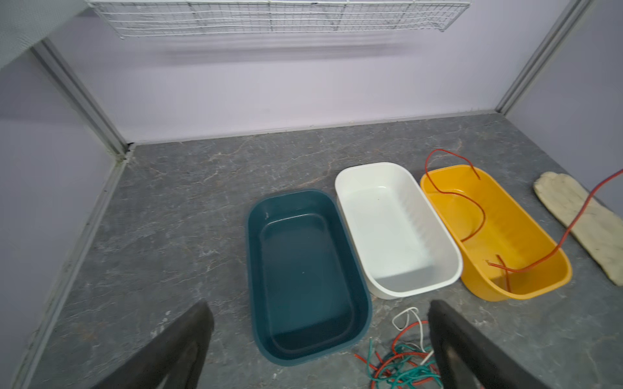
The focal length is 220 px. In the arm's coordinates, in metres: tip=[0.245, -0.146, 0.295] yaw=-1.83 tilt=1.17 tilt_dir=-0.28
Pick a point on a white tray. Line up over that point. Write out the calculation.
White tray: at (407, 250)
Spot straight below the gripper: (303, 365)
Offset right in the picture ≈ 0.197 m
Offset up in the picture ≈ 0.168 m
Picture right, in the arm's axes = (cos(yaw), sin(yaw)) = (cos(-1.83), sin(-1.83)) = (-0.256, -0.967)
Picture up, in the arm's axes = (-sin(yaw), cos(yaw)) = (0.967, -0.256)
Move = offset right × picture right + offset up × picture up = 0.197 × (-0.256, -0.967) + 0.168 × (0.967, -0.256) = (0.112, -0.234) m
Target = tip + move = (0.245, -0.146) + (0.112, -0.234) = (0.357, -0.380) m
Distance to move = √(0.112² + (-0.234)²) = 0.259 m
Lined up before the move (within 0.02 m)? 0.259 ≥ 0.02, so no
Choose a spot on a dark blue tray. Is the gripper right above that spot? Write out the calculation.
Dark blue tray: at (308, 289)
Spot straight below the gripper: (303, 365)
Offset right in the picture ≈ 0.008 m
Offset up in the picture ≈ 0.100 m
Picture right, in the arm's axes = (cos(yaw), sin(yaw)) = (cos(-1.83), sin(-1.83)) = (-0.256, -0.967)
Picture up, in the arm's axes = (-sin(yaw), cos(yaw)) = (0.967, -0.256)
Move = offset right × picture right + offset up × picture up = 0.008 × (-0.256, -0.967) + 0.100 × (0.967, -0.256) = (0.095, -0.033) m
Target = tip + move = (0.245, -0.146) + (0.095, -0.033) = (0.340, -0.179) m
Distance to move = √(0.095² + (-0.033)²) = 0.101 m
Lined up (within 0.02 m)? 0.101 ≥ 0.02, so no
